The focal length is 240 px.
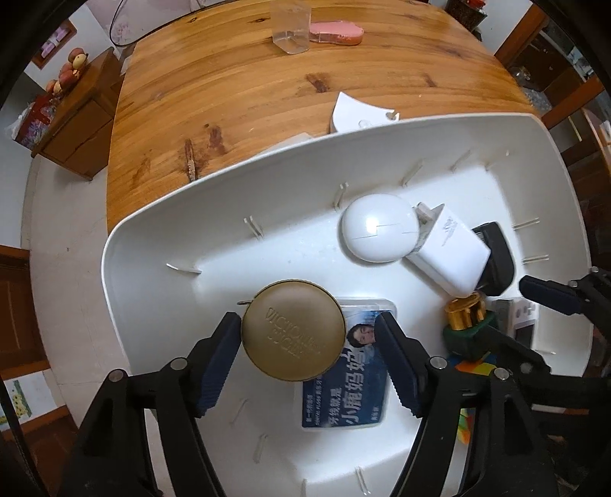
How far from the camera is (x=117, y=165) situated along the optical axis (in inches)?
6.55

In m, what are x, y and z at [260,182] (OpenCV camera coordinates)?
(-0.020, -0.031, 0.095)

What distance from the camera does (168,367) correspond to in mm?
67

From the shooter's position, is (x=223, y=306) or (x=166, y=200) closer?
(x=166, y=200)

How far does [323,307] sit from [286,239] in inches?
2.61

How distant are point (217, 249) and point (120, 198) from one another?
0.124m

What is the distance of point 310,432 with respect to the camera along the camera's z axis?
0.477 ft

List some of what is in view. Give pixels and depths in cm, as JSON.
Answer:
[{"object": "tabletop", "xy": [229, 96], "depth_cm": 17.5}, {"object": "white tray", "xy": [153, 245], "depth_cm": 10.1}, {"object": "blue card packet", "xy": [345, 387], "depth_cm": 12.0}, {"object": "round bronze tin", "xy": [293, 331], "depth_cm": 10.7}]

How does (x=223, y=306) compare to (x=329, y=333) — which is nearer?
(x=329, y=333)

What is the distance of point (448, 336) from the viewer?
142 millimetres

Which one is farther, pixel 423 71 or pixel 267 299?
pixel 423 71

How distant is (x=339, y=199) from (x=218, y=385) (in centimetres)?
12.6

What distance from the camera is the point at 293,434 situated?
5.69 inches

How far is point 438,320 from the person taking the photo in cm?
15.7

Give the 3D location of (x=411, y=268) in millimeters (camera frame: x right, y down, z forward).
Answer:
(77, 9, 161)

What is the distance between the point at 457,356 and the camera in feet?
0.454

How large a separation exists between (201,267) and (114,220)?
0.110 m

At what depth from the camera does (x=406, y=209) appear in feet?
0.472
